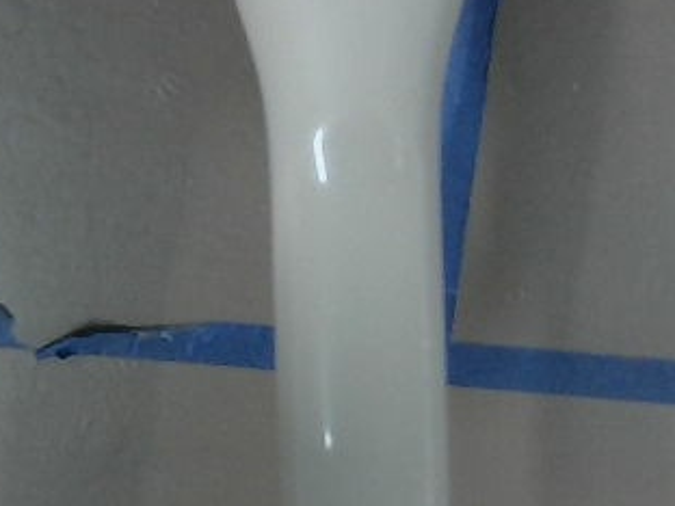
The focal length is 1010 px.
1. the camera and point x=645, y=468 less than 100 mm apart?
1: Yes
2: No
2
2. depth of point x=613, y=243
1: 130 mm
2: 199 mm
2
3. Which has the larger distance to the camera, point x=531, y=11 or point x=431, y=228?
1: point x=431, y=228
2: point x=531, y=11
2
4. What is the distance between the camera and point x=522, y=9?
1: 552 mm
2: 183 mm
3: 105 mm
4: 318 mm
2
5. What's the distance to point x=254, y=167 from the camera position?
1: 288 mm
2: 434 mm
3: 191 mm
3
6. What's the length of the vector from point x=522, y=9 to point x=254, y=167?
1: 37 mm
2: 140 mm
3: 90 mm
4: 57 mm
4
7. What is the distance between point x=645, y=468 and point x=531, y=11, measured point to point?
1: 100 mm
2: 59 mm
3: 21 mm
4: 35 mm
1
